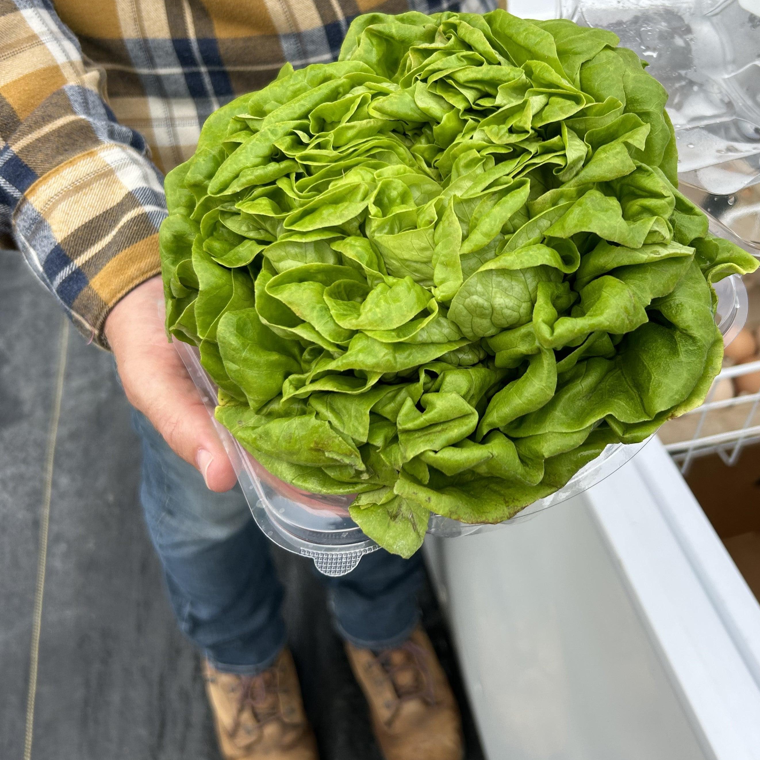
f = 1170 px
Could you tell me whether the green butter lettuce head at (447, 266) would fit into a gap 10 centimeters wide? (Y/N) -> N
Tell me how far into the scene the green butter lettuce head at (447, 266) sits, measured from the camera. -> 47 centimeters
